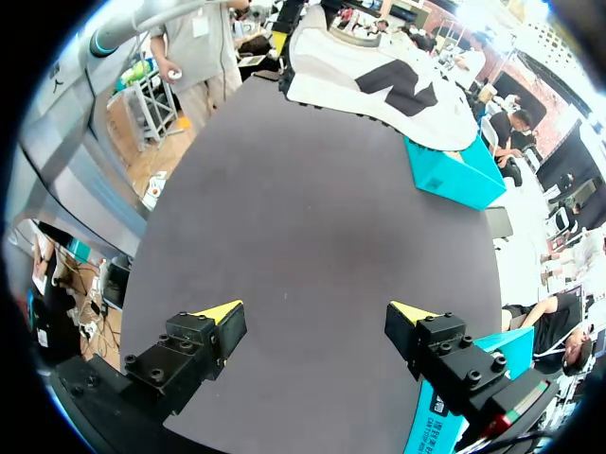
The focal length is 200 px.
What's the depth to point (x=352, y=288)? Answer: 35.3 centimetres
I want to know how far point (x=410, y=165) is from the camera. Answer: 52.7 centimetres
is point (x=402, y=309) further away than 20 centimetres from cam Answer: no
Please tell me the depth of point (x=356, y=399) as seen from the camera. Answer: 26.2 centimetres
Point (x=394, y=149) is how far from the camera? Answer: 54.5 centimetres
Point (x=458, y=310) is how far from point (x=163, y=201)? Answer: 74.3 centimetres
